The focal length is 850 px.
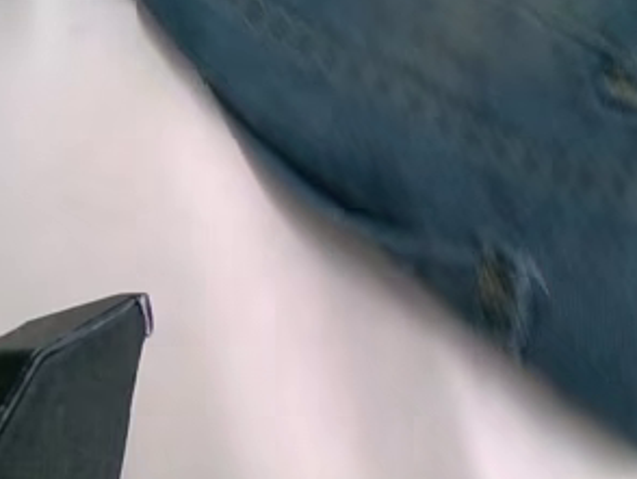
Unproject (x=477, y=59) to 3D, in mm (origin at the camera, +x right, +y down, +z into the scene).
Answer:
(45, -51, 234)

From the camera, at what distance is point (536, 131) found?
217 millimetres

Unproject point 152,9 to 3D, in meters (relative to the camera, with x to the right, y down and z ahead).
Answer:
(-0.049, -0.069, 0.258)

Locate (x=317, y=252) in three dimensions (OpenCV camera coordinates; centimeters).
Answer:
(0.0, 0.3, 23.5)

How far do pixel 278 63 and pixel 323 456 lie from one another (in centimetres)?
11.0

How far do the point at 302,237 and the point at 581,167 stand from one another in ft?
0.257

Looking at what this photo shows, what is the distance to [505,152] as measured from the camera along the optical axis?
21.6cm

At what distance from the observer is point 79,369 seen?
0.085 meters

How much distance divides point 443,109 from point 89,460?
0.161 m

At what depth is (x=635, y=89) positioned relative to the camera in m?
0.220

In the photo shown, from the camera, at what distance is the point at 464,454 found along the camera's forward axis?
0.695 ft

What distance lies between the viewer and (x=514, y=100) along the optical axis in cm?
22.4

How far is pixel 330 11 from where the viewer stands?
0.250m

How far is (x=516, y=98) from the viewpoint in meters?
0.225

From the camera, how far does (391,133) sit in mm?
228
